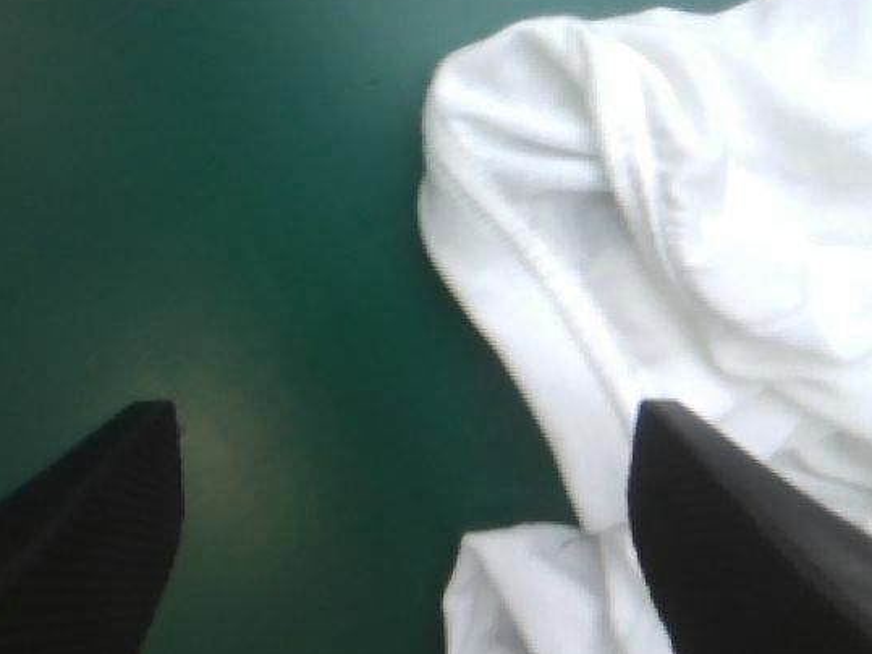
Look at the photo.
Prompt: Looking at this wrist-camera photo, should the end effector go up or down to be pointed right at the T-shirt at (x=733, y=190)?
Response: up

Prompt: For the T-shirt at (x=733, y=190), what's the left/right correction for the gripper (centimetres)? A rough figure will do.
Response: right 8

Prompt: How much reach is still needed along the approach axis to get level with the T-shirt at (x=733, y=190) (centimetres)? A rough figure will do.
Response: 8

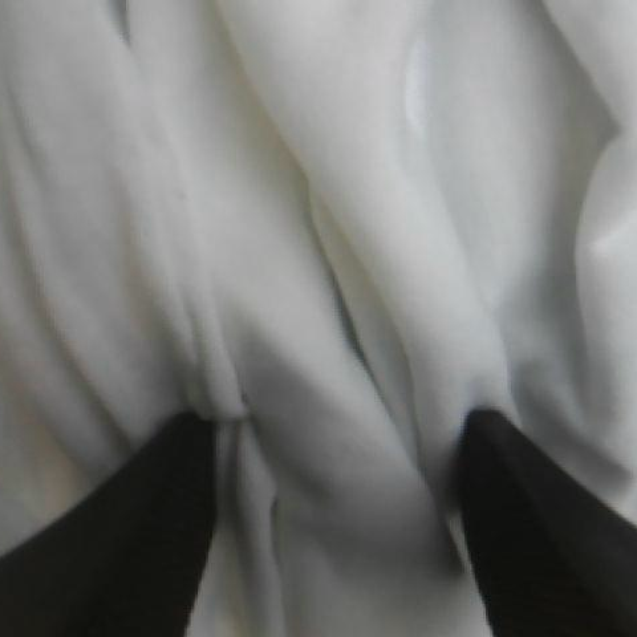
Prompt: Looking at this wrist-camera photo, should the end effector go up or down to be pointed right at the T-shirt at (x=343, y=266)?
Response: up

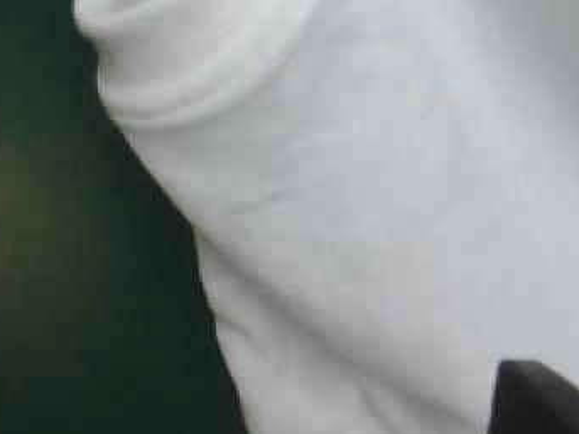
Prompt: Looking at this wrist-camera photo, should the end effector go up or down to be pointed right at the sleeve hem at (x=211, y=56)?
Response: up

